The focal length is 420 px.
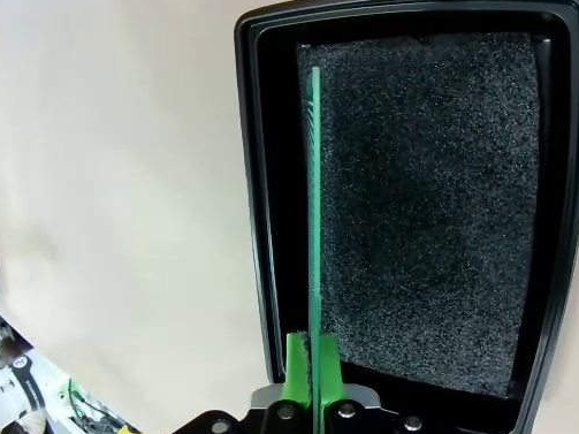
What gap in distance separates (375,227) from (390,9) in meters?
0.09

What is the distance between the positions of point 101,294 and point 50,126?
16.4 centimetres

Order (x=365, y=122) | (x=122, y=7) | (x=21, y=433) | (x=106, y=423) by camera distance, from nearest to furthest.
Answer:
(x=365, y=122), (x=122, y=7), (x=106, y=423), (x=21, y=433)

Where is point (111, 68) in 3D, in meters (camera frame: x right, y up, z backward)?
(-0.127, 0.107, -0.264)

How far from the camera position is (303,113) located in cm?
18.5

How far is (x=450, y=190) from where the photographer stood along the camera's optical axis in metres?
0.15

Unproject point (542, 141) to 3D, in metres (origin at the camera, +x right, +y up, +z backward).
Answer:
(0.092, 0.029, -0.131)

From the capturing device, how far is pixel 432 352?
176mm

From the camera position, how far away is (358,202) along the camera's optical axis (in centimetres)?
17.9

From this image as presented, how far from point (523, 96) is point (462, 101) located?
0.078 feet

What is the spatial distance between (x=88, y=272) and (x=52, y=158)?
11.3cm

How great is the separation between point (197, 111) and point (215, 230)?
72 mm

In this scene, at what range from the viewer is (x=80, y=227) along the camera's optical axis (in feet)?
1.13

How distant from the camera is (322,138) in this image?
0.592 ft

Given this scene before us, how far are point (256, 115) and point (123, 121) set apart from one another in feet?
0.46

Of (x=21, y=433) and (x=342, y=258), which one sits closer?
(x=342, y=258)

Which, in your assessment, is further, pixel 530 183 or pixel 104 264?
pixel 104 264

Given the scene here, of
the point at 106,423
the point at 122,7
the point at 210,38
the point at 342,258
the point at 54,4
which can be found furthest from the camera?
the point at 106,423

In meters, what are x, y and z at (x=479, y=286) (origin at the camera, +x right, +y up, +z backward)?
(0.079, -0.028, -0.158)

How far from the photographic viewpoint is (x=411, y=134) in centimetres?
15.8

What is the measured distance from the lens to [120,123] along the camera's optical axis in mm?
272

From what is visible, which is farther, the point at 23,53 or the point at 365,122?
the point at 23,53

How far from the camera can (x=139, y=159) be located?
0.27m
